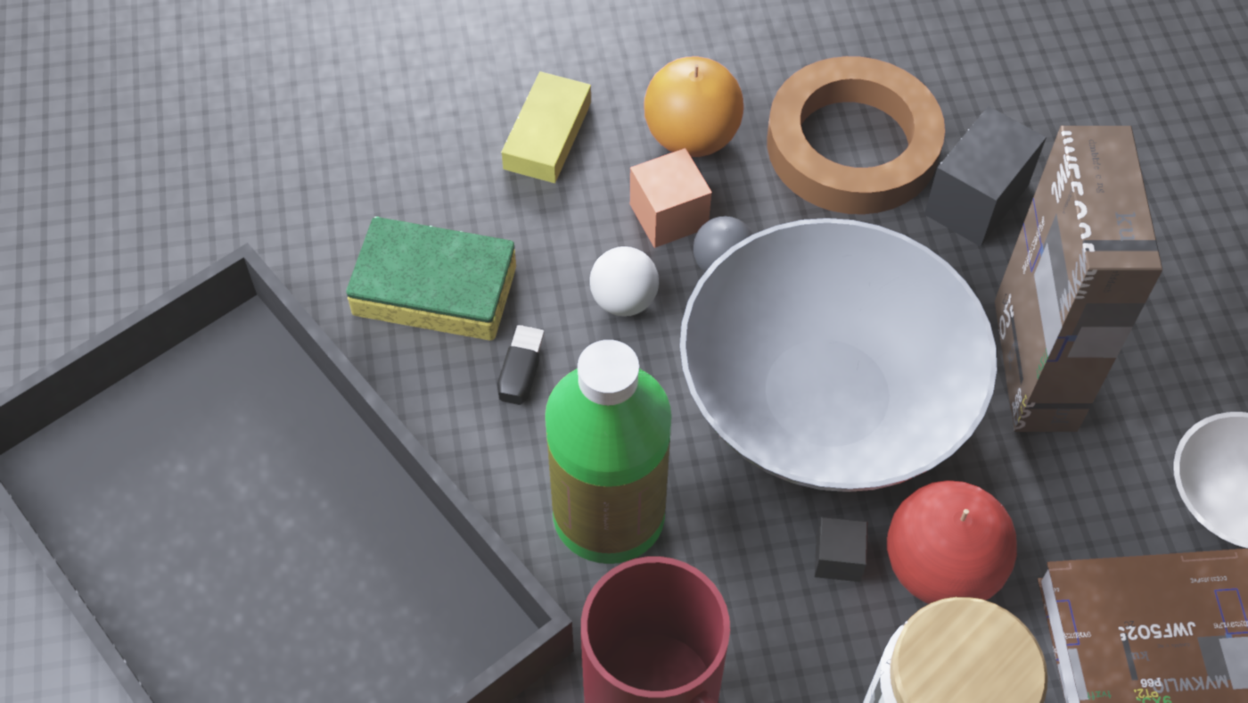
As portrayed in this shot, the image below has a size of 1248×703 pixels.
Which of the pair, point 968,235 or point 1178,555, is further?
point 968,235

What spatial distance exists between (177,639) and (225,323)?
20.8 cm

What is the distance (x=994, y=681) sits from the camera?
2.334 ft

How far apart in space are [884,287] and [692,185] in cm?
13.7

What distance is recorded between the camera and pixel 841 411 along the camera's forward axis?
951 millimetres

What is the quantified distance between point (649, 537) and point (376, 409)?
0.173m

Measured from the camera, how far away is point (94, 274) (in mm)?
1005

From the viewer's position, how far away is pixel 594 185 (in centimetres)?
104.4

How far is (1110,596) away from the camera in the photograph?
0.869 meters

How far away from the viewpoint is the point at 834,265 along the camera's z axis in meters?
0.975

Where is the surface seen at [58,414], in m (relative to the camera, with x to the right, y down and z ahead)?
(-0.339, 0.038, 0.943)

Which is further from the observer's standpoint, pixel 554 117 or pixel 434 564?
pixel 554 117

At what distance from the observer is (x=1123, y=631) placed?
0.858m

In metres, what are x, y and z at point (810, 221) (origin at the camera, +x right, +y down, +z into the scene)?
(0.114, -0.079, 0.959)

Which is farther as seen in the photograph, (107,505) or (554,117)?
(554,117)

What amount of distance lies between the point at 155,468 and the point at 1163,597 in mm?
582

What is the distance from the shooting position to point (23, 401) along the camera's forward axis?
91.3 cm
